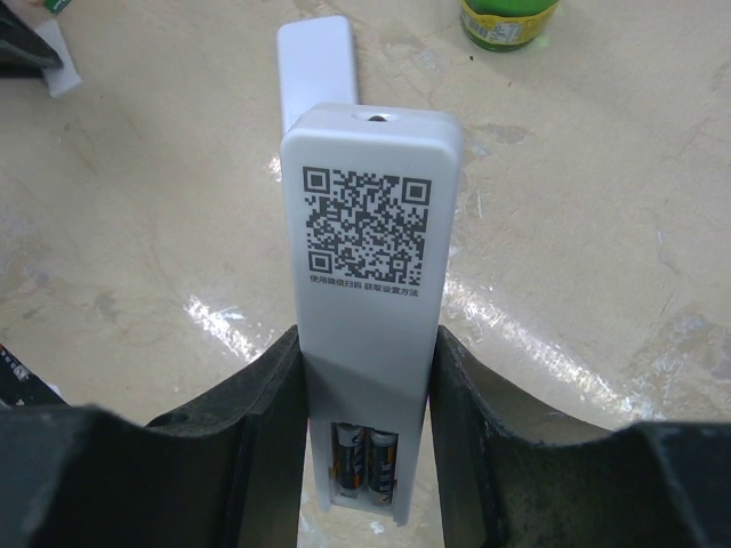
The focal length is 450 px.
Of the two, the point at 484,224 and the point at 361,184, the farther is the point at 484,224.
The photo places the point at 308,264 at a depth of 10.0 cm.
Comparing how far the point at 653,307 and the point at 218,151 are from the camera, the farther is the point at 218,151.
